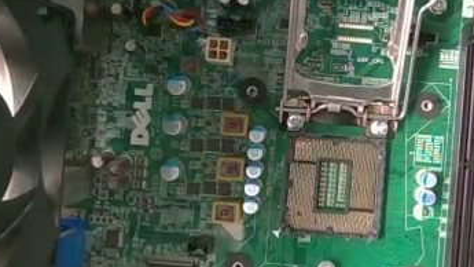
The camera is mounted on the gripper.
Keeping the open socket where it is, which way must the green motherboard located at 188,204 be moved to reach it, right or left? Right.
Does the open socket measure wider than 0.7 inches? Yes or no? Yes.
